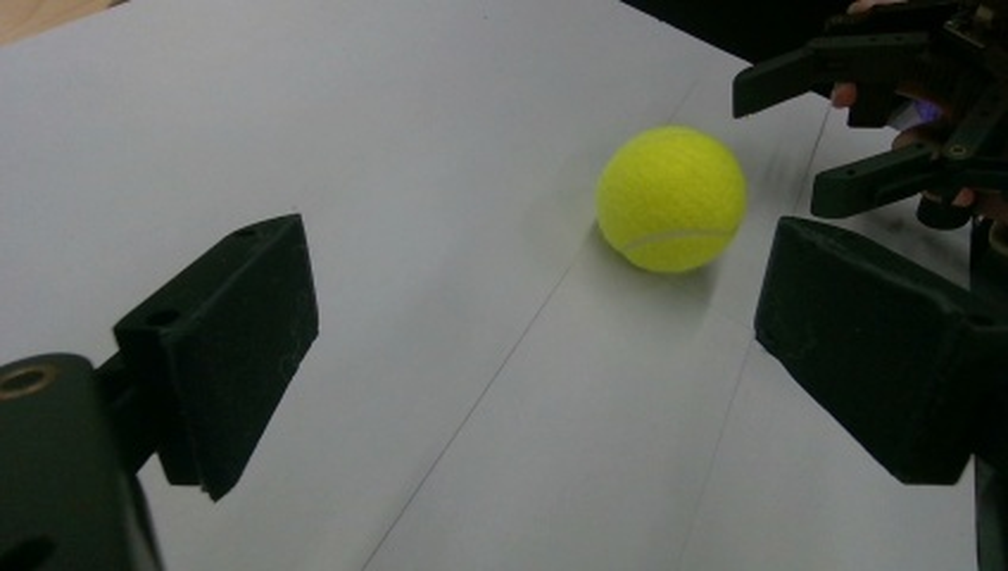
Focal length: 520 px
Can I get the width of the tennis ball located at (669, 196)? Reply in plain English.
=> Width-wise, the tennis ball located at (669, 196) comes in at 6.3 cm.
